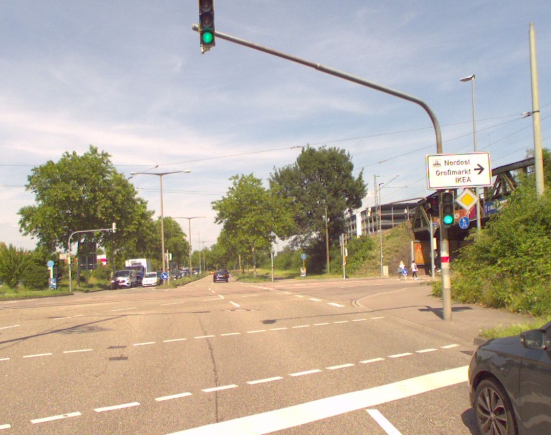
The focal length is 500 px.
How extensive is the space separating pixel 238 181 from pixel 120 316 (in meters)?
46.2

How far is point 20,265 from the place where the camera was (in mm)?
48079

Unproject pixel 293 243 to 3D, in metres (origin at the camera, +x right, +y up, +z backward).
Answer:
(1.94, -3.55, -66.32)

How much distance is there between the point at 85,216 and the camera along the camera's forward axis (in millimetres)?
44116

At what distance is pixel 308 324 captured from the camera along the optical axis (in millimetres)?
12448

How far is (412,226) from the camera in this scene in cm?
6329

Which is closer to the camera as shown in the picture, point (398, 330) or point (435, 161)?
point (398, 330)

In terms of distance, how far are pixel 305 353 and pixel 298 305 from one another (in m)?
9.79

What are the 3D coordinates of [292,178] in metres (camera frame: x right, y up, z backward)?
(1.78, 5.01, -67.62)

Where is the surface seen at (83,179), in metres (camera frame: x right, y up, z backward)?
(-18.03, 3.50, -44.77)

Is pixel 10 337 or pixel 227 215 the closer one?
pixel 10 337

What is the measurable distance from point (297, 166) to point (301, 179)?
2046mm

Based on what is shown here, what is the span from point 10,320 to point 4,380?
9543 millimetres

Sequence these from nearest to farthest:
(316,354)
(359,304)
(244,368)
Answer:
(244,368), (316,354), (359,304)

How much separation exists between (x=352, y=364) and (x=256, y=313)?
8045 millimetres

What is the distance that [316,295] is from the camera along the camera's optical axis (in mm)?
24527

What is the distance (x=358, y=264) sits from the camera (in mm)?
59529

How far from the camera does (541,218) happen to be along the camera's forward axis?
17542 millimetres

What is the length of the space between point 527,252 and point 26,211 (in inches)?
1639

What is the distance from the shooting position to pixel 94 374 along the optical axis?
668 centimetres

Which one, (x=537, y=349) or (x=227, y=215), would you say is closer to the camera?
(x=537, y=349)

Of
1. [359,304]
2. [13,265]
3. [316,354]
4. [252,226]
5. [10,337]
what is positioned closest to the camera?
[316,354]

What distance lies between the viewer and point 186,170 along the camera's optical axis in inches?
1743
